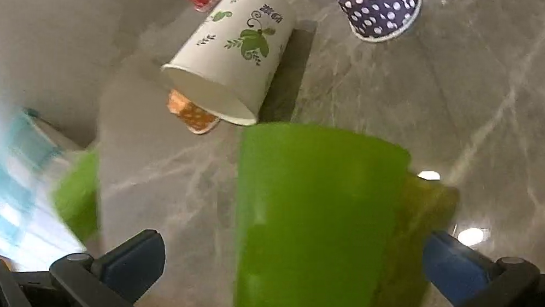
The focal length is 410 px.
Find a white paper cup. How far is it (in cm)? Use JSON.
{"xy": [224, 68], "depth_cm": 23.0}
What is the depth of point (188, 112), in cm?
29.3
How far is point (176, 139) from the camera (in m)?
0.335
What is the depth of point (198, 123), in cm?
30.3
